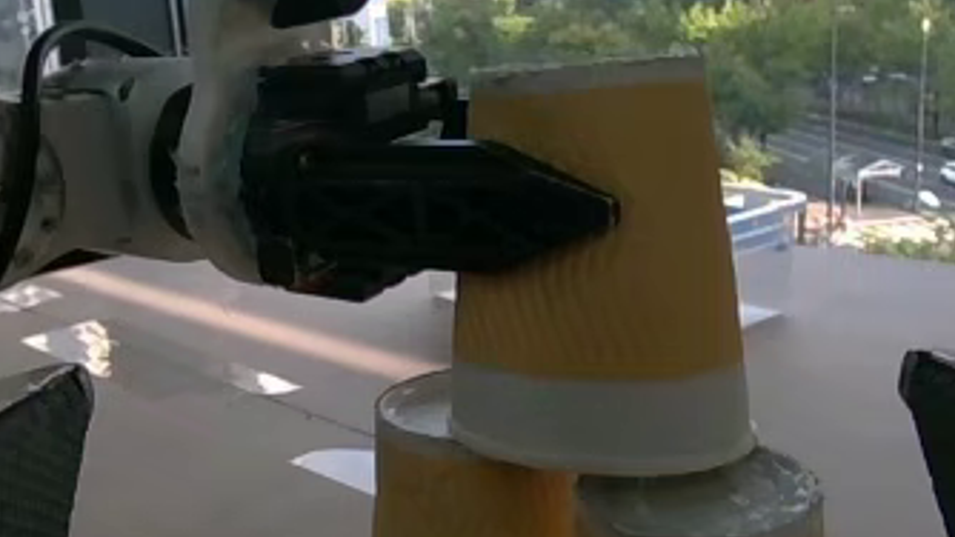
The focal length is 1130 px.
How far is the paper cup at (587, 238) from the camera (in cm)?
24.3
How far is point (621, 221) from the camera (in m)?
0.239
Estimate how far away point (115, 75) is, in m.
0.333
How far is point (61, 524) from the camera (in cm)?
9.2
